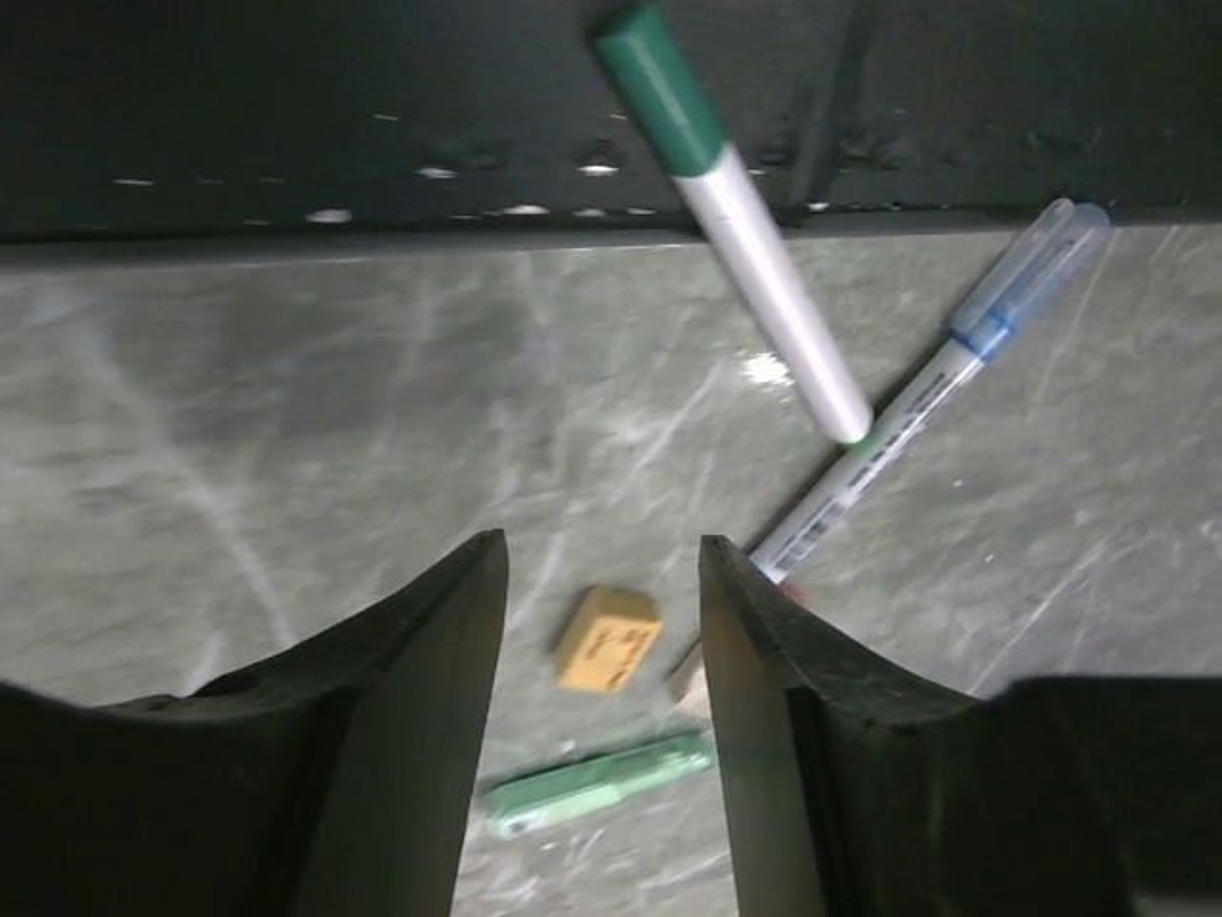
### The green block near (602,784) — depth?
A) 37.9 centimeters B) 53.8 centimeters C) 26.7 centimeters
C) 26.7 centimeters

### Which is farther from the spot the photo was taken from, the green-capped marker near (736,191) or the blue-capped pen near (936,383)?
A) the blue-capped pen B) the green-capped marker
A) the blue-capped pen

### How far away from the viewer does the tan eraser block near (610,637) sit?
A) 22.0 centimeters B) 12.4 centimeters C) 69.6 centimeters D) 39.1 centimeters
A) 22.0 centimeters

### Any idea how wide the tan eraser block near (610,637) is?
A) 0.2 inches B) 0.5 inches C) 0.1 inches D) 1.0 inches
D) 1.0 inches

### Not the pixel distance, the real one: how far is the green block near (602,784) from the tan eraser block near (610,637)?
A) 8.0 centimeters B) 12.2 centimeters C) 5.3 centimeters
A) 8.0 centimeters

